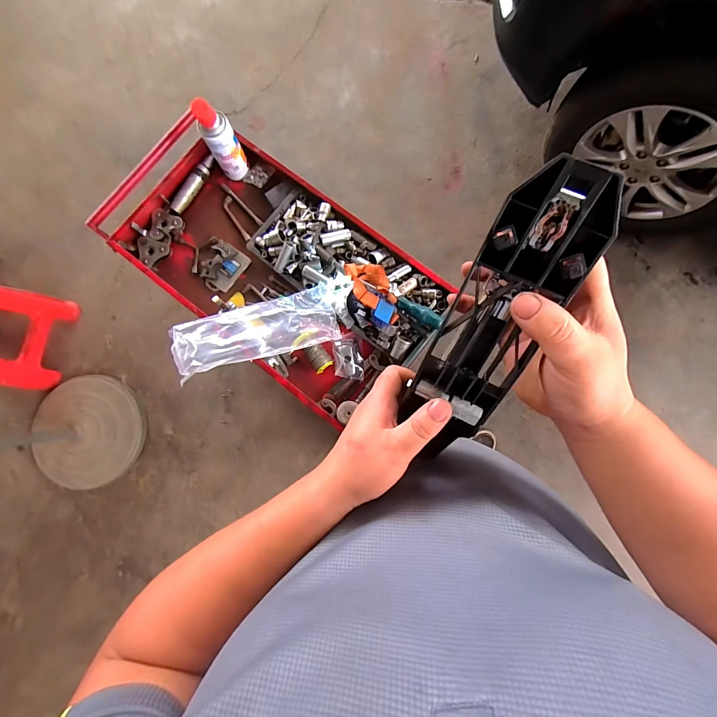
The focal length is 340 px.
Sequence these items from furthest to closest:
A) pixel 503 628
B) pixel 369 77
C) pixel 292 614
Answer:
pixel 369 77, pixel 292 614, pixel 503 628

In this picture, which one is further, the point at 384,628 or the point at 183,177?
the point at 183,177

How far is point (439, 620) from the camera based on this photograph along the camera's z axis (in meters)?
0.198

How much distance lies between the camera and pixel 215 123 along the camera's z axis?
0.649 m

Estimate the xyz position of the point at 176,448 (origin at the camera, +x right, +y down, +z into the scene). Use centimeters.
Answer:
(-74.7, 36.9, 138.4)

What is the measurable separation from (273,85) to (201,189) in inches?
50.18

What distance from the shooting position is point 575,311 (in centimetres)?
24.0

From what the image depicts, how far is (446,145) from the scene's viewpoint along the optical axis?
60.92 inches

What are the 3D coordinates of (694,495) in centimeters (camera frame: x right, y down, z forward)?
(22.6, 9.2, 22.6)

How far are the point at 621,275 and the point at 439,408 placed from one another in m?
1.693

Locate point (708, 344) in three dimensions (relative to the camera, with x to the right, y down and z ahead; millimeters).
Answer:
(1412, -57, 1361)

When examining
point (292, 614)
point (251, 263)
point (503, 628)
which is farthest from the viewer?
point (251, 263)

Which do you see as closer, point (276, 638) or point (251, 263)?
point (276, 638)

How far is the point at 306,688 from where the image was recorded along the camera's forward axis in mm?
174

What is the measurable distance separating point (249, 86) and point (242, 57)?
0.555ft

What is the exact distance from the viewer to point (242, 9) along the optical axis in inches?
67.85

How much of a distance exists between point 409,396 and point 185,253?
696 millimetres

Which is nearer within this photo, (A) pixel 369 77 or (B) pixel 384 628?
(B) pixel 384 628

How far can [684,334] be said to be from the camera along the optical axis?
1.377 m

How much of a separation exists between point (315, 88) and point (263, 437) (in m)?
1.643

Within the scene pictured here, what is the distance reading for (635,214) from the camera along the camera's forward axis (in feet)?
4.236

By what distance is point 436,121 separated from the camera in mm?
1558

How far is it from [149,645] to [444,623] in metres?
0.229
